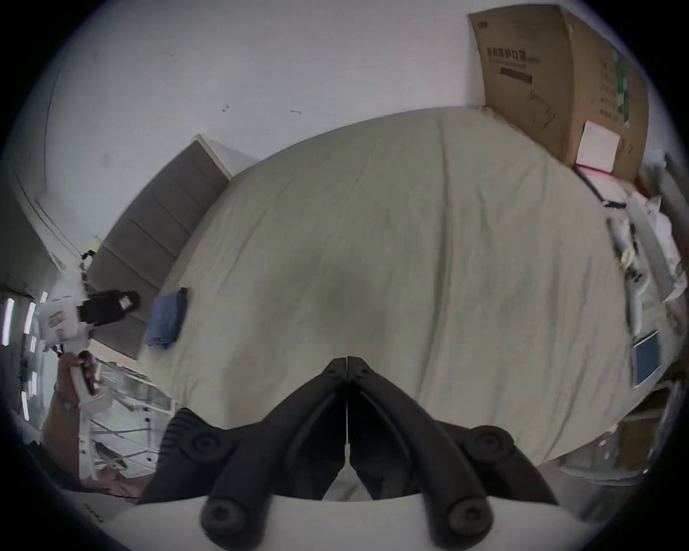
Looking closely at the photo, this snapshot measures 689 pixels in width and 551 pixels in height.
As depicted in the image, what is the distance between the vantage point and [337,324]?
0.973 ft

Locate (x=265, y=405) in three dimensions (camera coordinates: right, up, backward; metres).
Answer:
(-0.122, -0.201, -0.259)

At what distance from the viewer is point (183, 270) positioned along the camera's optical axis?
619mm

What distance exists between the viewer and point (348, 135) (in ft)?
2.353

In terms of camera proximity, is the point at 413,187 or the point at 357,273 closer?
the point at 357,273

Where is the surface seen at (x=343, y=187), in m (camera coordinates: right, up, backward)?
(-0.002, 0.226, -0.489)

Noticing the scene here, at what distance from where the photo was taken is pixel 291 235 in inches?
17.81

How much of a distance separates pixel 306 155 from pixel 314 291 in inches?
25.85

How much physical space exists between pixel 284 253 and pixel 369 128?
661 mm

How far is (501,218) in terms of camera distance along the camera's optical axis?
286mm

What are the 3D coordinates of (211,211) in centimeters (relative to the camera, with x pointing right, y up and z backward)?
(-66.2, 31.9, -84.5)

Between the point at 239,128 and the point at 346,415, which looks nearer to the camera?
the point at 346,415

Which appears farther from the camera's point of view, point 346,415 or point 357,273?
point 357,273

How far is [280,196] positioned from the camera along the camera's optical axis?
0.595 m

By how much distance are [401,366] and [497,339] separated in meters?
0.131

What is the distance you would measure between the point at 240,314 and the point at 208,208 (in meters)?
0.874

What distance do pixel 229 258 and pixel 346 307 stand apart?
39.4cm

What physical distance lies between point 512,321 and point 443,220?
0.207 metres

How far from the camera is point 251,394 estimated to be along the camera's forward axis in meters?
0.276

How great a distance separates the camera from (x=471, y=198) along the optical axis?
331 millimetres

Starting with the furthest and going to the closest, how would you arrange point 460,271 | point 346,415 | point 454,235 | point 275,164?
point 275,164 → point 454,235 → point 460,271 → point 346,415

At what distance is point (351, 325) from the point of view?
28.8cm

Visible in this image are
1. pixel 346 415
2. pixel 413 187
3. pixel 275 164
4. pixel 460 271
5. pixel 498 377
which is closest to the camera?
pixel 346 415
